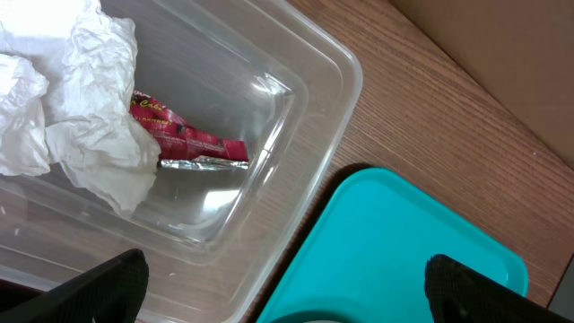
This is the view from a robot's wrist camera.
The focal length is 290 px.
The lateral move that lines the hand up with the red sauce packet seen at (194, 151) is 7.0 cm left.
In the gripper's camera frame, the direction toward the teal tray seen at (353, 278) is down.
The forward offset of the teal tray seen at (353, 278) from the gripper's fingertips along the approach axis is 15.4 cm.
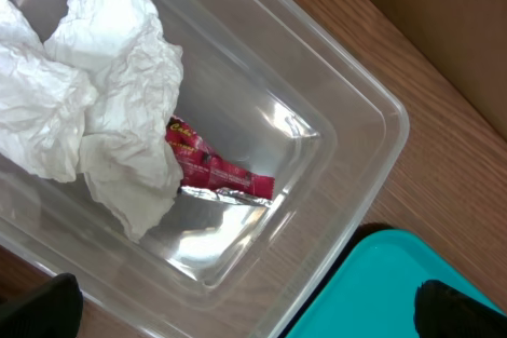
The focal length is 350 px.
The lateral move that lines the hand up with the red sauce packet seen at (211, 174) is 2.7 cm left.
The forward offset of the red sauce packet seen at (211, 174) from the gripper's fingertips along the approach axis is 15.8 cm.
